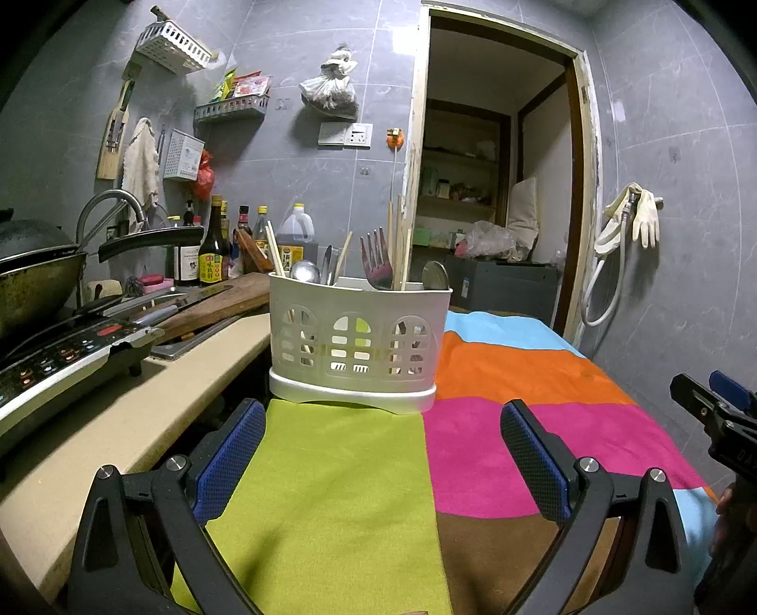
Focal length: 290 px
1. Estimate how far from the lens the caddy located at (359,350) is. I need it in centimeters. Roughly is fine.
Approximately 27 cm.
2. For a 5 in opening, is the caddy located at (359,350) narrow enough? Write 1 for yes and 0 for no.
0
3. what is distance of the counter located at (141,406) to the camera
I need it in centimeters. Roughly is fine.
Approximately 21 cm.
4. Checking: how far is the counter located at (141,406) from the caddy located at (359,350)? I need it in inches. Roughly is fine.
Approximately 9 in.
